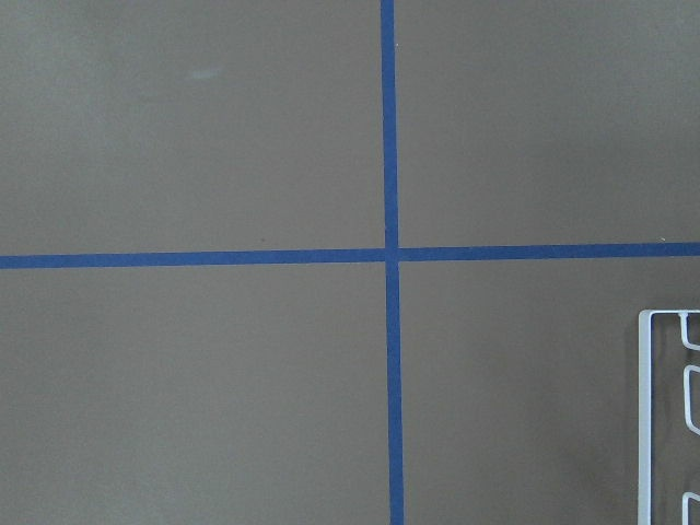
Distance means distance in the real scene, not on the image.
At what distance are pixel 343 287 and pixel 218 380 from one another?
11.9 centimetres

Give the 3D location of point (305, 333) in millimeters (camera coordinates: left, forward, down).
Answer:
(33, 382, 52)

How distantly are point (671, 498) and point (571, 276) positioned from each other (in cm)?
17.2

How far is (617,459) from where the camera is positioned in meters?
0.36

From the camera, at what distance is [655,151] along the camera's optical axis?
0.37m

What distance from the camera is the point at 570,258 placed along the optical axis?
373mm

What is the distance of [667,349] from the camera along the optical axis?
0.36m

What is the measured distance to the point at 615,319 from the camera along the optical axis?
0.37 meters

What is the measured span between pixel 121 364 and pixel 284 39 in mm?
280

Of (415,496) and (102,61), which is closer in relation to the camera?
(415,496)

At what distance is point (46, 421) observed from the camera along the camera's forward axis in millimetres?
391

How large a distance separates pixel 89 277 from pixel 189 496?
0.18m

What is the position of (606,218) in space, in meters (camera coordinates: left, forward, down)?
(-0.188, 0.373, -0.034)

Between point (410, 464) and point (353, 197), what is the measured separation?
203 mm

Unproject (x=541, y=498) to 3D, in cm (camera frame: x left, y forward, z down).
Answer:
(-13.9, 36.7, 16.9)

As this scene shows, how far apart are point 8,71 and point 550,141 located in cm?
42.8

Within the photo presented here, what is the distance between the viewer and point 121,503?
38.5 cm

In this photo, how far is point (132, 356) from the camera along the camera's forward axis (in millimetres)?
389

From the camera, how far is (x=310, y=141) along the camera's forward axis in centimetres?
38.8

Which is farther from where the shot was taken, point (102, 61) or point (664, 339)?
point (102, 61)
